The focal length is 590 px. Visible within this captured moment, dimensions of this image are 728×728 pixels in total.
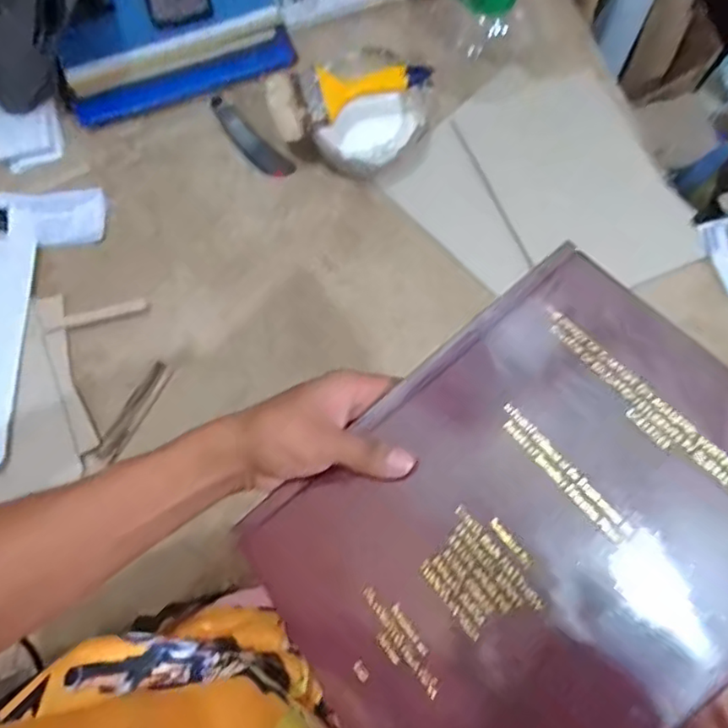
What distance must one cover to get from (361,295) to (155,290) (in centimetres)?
24.8

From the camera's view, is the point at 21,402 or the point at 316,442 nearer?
the point at 316,442

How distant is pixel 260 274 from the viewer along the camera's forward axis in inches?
28.13

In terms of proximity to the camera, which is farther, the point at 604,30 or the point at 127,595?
the point at 604,30

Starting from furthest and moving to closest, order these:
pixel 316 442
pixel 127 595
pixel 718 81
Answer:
1. pixel 718 81
2. pixel 127 595
3. pixel 316 442

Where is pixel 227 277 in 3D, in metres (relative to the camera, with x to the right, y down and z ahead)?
(-0.165, -0.105, 0.716)

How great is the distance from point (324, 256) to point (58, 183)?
35.1cm

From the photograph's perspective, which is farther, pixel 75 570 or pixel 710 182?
pixel 710 182

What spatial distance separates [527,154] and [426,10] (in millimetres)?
245

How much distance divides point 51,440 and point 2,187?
335 millimetres

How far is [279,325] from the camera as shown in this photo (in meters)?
0.697

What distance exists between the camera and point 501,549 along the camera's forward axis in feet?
1.061

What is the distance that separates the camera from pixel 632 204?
73.9 centimetres

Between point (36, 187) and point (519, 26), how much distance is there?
2.123ft

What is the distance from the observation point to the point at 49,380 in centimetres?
68.1

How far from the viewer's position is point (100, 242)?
73.3 centimetres

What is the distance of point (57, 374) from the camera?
68.4 cm

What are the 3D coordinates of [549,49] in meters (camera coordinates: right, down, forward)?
(0.237, -0.402, 0.757)

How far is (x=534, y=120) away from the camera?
751mm

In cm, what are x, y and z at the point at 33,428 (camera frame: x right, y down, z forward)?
(-37.0, 7.2, 66.3)

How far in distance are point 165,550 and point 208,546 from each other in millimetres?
47

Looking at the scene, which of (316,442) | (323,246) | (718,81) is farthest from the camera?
(718,81)

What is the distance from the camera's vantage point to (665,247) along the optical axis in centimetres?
72.8
